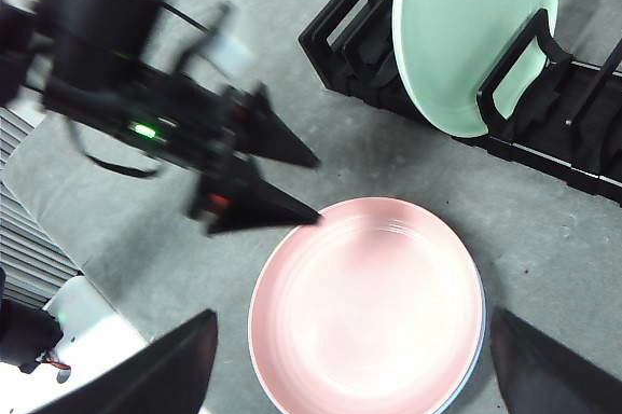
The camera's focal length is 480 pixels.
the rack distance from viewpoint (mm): 404
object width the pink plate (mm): 196
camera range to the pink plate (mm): 415
